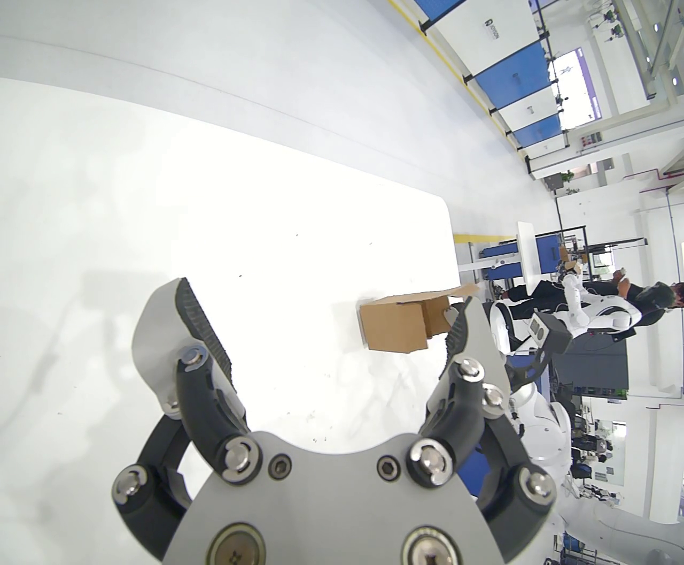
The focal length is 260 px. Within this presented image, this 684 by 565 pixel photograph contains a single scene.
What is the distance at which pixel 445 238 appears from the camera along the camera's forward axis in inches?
30.11

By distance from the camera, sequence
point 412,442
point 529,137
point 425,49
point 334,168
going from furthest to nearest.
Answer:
point 529,137 → point 425,49 → point 334,168 → point 412,442

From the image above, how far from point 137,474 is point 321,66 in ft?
6.663

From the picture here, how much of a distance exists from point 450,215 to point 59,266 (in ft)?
9.769

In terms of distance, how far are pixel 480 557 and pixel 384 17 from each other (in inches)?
131.70

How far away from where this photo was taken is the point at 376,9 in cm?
209.4

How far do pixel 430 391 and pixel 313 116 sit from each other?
1.517 m

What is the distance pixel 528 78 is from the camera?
3603 millimetres

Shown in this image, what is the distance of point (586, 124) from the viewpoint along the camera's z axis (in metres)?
4.561

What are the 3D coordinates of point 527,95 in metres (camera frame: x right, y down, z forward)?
(3.234, -3.218, 3.950)

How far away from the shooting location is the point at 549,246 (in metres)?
2.525

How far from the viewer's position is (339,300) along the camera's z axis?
16.99 inches

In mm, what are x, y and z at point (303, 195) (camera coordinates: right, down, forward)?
(-47, -147, 399)

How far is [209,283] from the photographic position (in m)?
0.289

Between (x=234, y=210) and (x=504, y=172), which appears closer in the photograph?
(x=234, y=210)

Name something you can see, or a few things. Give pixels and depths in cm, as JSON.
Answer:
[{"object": "carton", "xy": [397, 329], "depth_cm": 40.0}]

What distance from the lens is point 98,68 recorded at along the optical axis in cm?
74.9

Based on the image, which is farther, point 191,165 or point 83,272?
point 191,165
